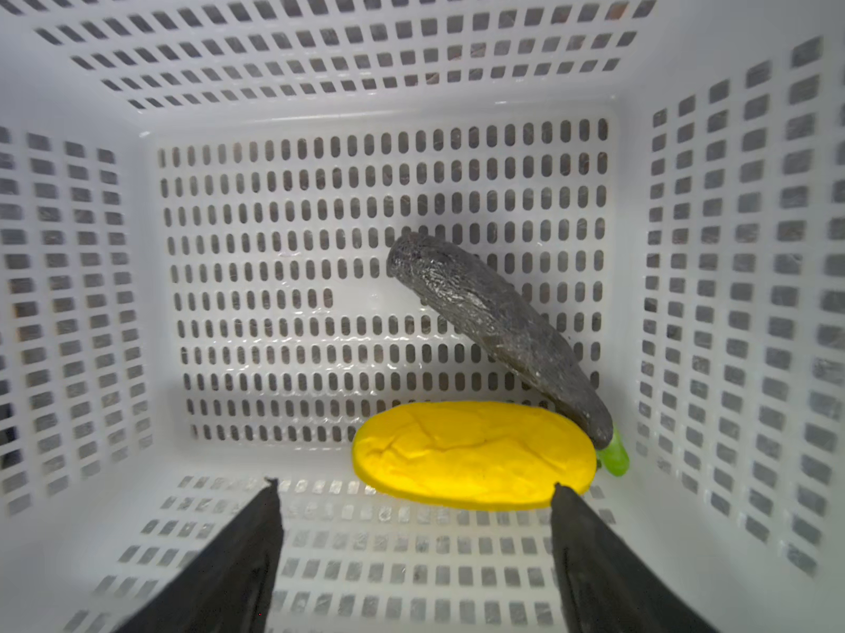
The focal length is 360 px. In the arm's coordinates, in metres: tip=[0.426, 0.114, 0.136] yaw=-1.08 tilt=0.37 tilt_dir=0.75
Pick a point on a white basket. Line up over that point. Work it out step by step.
White basket: at (40, 275)
Spot straight below the gripper: (431, 368)
Offset right in the image ≈ -0.184 m
Offset up in the image ≈ 0.055 m
Image right, in the arm's axes = (cos(yaw), sin(yaw)) = (cos(-1.08), sin(-1.08)) = (0.471, -0.882)
Image up, in the arm's axes = (-sin(yaw), cos(yaw)) = (0.882, 0.471)
Move = offset right · image right + offset up · image up = -0.184 · (0.471, -0.882) + 0.055 · (0.882, 0.471) = (-0.038, 0.188) m
New position = tip + move = (0.426, 0.114) + (-0.038, 0.188) = (0.388, 0.302) m
Distance to move = √((-0.038)² + 0.188²) = 0.192 m
Lined up before moving (within 0.02 m)? 0.192 ≥ 0.02, so no
